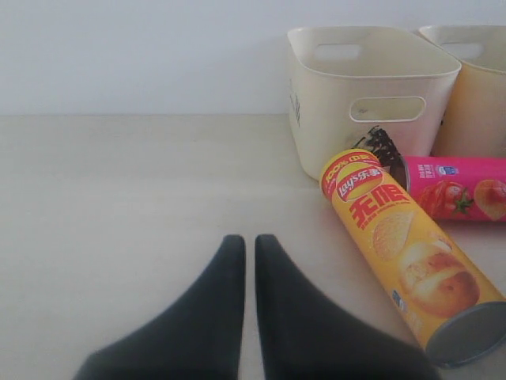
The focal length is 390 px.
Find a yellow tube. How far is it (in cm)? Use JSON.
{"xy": [403, 253], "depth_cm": 31.1}
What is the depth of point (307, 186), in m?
0.504
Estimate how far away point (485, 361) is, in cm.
29.7
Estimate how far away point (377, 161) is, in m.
0.417
